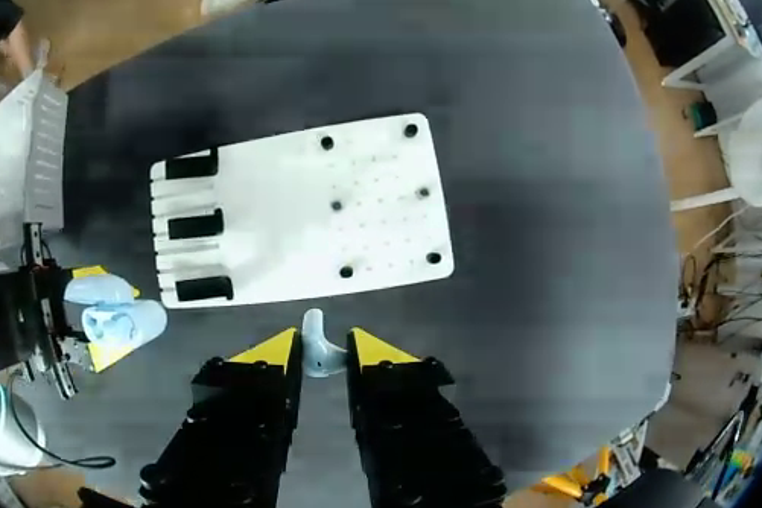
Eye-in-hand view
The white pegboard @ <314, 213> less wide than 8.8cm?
no

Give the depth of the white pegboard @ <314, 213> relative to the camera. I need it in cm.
29.8cm

